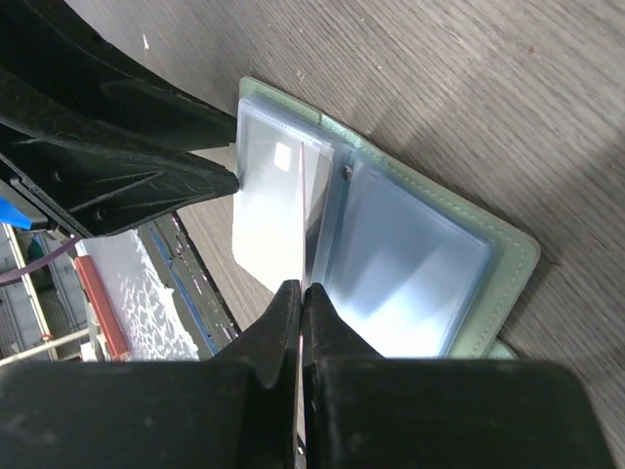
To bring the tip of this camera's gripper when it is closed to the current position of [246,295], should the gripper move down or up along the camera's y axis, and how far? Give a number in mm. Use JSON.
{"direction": "down", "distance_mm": 22}

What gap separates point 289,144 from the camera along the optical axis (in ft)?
0.59

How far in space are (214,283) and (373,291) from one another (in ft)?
0.66

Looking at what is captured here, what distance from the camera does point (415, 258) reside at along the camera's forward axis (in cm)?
14.8

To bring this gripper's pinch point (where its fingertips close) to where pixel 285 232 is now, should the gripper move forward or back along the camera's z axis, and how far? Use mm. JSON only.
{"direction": "forward", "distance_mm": 50}

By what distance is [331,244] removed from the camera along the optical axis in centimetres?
18.2

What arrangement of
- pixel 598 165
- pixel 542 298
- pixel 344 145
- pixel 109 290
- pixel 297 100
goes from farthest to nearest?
pixel 109 290
pixel 297 100
pixel 344 145
pixel 542 298
pixel 598 165

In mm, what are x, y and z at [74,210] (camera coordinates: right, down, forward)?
(-111, -11, 195)

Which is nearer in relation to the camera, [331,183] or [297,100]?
[331,183]

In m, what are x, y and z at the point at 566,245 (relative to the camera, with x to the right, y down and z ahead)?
(0.070, 0.003, 0.116)

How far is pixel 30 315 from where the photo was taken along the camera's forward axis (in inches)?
142.34

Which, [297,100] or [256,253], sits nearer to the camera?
[297,100]

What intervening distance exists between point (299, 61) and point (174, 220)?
0.737 feet

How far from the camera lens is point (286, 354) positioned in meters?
0.08

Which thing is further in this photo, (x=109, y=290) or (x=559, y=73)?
(x=109, y=290)

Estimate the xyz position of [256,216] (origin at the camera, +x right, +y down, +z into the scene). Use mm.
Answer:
(-29, -9, 215)

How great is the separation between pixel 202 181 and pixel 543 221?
5.77 inches

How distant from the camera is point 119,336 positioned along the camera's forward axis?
718 mm

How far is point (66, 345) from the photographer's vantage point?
364.9cm

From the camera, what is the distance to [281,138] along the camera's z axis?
182 mm

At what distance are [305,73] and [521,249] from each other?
112 mm

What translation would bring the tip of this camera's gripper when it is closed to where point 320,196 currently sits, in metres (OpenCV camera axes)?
(0.007, -0.035, 0.023)

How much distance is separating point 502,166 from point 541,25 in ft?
0.12

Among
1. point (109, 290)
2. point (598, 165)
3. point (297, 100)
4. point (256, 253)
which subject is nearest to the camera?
point (598, 165)

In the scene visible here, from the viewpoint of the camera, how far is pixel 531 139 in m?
0.12

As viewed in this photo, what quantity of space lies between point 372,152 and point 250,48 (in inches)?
3.64

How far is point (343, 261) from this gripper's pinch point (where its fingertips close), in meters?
0.04
